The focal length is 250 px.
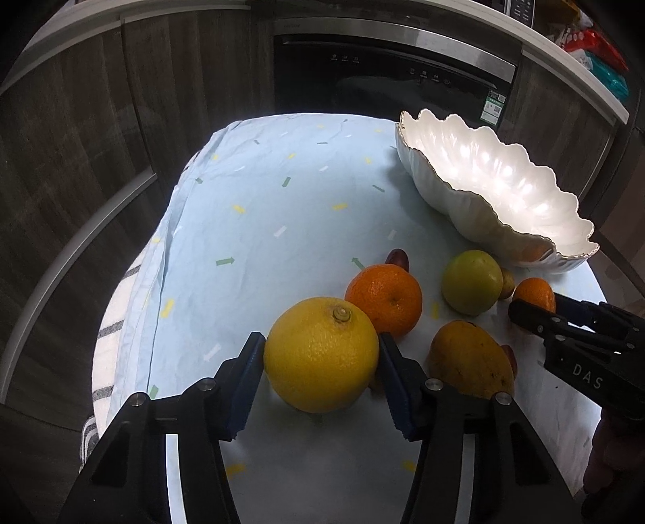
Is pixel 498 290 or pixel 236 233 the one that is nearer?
pixel 498 290

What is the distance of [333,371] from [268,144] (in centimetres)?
30.0

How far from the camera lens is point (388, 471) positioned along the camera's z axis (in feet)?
0.324

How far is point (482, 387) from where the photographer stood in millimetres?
101

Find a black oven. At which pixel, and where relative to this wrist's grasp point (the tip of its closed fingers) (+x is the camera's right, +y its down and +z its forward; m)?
(383,81), offset (0.151, -0.484, 0.300)

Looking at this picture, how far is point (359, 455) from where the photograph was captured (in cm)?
10.6

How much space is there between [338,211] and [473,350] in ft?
0.524

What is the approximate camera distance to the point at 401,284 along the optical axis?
132 mm

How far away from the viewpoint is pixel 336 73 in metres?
0.456

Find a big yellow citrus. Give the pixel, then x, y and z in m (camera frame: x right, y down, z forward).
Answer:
[321, 355], at (0.001, 0.029, 0.084)

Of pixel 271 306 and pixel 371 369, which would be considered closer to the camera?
pixel 371 369

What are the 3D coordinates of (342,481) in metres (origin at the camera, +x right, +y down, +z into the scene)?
(0.012, 0.110, 0.096)

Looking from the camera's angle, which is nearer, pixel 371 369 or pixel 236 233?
pixel 371 369

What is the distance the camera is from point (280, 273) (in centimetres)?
17.3

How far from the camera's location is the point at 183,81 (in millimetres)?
324

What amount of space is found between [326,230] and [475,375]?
0.502 ft

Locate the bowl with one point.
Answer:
(500, 220)

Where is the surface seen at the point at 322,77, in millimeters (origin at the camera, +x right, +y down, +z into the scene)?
(8, -493, 474)

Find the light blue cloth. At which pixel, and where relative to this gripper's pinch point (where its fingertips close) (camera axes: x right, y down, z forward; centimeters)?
(282,202), offset (-3.3, -10.1, 8.9)

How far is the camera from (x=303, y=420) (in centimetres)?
11.7

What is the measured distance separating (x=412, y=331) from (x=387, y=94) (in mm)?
562
